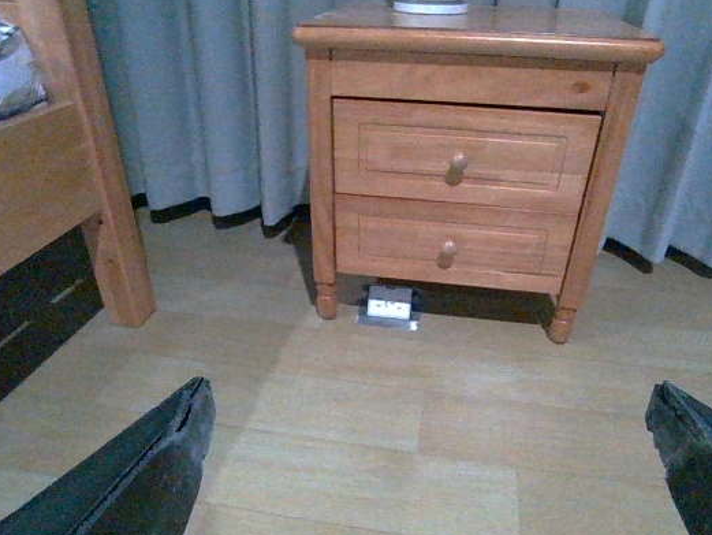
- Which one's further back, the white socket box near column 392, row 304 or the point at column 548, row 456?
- the white socket box near column 392, row 304
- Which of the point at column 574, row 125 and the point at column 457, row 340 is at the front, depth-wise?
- the point at column 574, row 125
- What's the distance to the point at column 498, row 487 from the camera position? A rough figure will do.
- 672 millimetres
